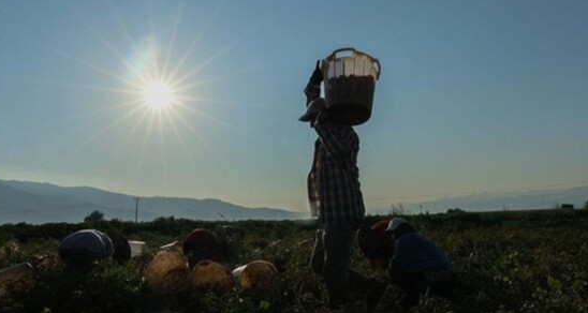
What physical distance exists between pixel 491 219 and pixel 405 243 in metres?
19.7

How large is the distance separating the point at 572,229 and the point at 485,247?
260 inches

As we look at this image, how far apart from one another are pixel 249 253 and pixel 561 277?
5.07m

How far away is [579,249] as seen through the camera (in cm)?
1045

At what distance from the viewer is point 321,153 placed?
532 centimetres

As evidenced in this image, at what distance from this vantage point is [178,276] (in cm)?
661

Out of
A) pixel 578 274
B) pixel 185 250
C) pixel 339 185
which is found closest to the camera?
pixel 339 185

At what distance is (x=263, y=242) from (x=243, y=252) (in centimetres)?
308

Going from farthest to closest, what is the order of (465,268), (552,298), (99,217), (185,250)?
(99,217), (185,250), (465,268), (552,298)

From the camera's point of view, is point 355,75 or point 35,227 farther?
point 35,227

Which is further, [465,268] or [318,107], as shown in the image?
[465,268]

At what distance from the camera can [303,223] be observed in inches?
911

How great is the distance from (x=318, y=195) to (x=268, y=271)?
141 cm

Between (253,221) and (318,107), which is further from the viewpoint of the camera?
(253,221)

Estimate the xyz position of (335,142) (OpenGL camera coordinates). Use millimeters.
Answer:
(356, 125, -5010)

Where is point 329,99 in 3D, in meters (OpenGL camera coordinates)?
(0.32, 0.51, -5.18)

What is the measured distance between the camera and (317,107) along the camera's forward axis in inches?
209

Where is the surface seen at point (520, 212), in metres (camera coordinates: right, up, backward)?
(10.96, -2.75, -28.28)

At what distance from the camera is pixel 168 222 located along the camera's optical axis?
22.9 m

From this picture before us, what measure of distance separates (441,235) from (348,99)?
30.1 feet

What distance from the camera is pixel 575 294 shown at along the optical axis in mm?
3623

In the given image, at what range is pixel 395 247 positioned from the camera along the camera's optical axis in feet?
19.0

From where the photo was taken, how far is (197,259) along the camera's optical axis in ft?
30.7
